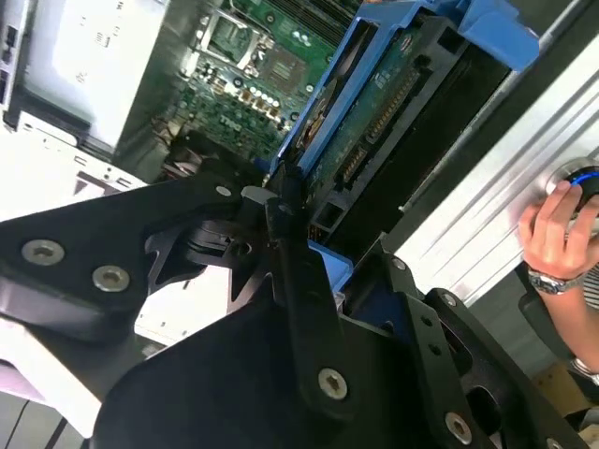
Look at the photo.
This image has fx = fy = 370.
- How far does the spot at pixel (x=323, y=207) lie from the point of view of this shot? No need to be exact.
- about 12 cm
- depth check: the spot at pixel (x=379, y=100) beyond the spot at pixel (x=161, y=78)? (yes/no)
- no
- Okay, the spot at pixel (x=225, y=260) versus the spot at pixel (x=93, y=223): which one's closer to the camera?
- the spot at pixel (x=93, y=223)
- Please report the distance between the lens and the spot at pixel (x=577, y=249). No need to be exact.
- about 45 cm
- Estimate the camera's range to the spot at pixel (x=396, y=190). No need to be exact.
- about 12 cm
